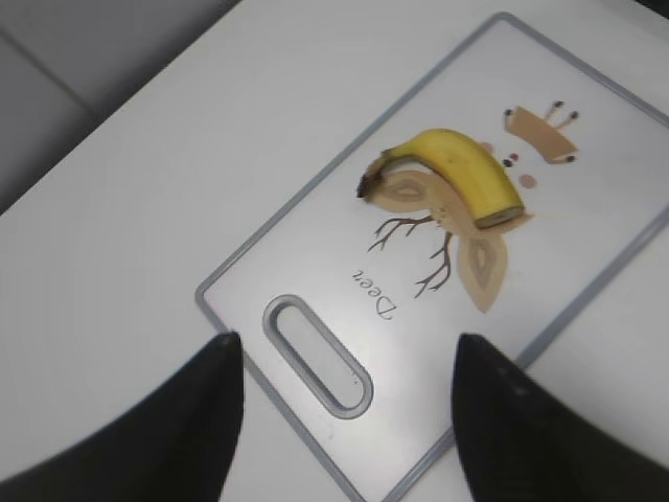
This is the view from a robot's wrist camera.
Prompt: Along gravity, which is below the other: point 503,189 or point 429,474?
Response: It's point 429,474.

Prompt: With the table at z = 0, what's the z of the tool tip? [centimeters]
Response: The drop is 27.7 cm.

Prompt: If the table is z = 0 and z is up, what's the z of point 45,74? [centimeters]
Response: It's 5.9 cm up.

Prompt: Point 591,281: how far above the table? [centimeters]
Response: It's 0.0 cm up.

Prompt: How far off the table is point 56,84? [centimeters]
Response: Its height is 4.3 cm.

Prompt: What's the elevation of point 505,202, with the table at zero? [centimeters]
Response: It's 3.4 cm up.

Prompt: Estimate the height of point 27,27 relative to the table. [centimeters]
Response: It's 10.2 cm up.

